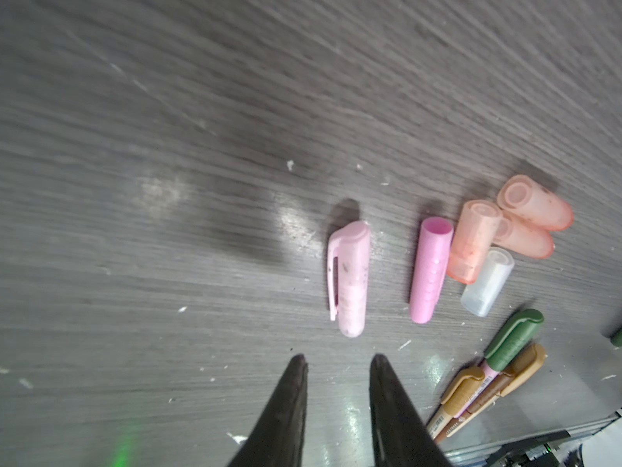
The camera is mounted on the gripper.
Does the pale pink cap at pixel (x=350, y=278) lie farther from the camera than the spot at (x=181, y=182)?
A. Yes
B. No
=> A
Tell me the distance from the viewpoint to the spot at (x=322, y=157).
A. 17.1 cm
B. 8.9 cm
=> B
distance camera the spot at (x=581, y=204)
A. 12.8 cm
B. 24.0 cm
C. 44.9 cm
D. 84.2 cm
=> A
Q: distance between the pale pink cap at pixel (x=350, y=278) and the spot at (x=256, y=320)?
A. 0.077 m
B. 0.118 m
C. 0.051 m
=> C
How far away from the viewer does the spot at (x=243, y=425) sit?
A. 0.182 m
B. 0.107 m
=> A
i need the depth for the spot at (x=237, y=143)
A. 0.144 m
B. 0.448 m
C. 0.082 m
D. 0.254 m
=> C
